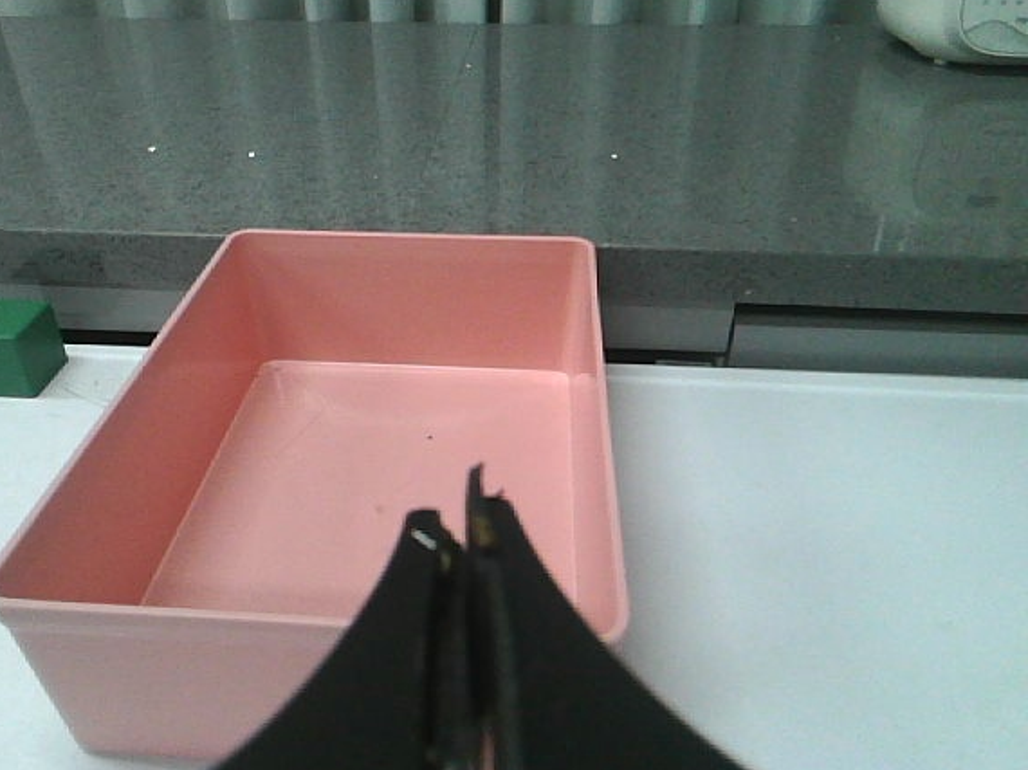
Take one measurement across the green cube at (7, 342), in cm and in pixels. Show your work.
True span ~ 6.6 cm
Edges: (7, 300), (7, 395)
Span in pixels = 395 - 300 = 95 px
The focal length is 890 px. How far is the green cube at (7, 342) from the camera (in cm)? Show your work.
Depth = focal length * true span / span in pixels = 890 * 6.6 / 95 = 61.8 cm
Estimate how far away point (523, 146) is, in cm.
74.6
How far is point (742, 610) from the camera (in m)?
0.443
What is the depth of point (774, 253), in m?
0.572
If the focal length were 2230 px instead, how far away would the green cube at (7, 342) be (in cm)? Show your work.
Depth = focal length * true span / span in pixels = 2230 * 6.6 / 95 = 154.9 cm
